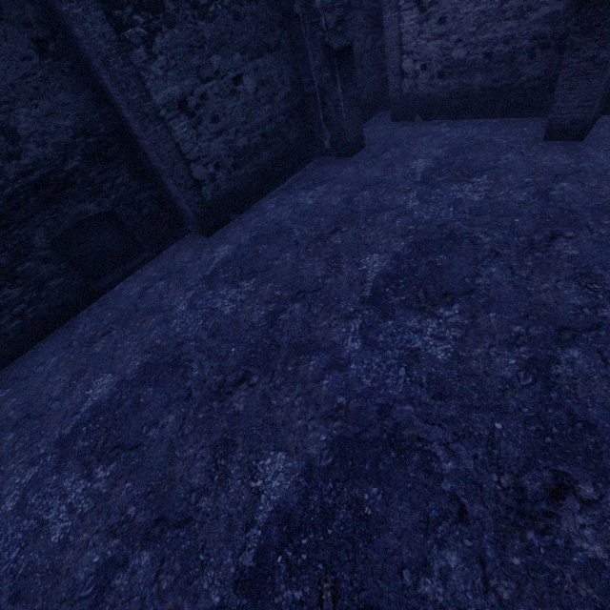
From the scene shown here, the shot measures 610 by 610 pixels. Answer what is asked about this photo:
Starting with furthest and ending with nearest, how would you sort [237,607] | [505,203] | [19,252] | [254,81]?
[254,81]
[19,252]
[505,203]
[237,607]

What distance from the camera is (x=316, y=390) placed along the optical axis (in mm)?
3648

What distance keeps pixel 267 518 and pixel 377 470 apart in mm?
1137

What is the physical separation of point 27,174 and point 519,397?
7.81m

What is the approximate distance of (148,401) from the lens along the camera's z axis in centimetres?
427

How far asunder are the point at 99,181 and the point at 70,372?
363 centimetres

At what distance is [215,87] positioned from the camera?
6125mm

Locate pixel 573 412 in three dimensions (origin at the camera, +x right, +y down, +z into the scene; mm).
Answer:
(2431, 972, 2764)

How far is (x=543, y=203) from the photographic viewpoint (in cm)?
473

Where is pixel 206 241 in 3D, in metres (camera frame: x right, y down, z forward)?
(-2.29, -1.47, 7.07)

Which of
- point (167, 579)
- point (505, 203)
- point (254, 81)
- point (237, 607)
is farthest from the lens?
point (254, 81)

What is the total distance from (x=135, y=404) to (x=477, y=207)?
20.2ft

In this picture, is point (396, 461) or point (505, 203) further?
point (505, 203)

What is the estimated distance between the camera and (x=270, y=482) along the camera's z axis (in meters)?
3.09

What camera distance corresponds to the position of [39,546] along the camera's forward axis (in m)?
3.31

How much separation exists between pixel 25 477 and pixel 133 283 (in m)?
3.83

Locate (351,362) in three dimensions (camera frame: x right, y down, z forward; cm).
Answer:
(57, 71, 377)

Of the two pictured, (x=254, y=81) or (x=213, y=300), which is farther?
(x=254, y=81)

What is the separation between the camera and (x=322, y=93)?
23.9 feet

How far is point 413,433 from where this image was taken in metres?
3.02

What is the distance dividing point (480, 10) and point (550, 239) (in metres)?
5.37

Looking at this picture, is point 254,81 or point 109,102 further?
point 254,81

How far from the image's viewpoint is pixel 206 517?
304cm
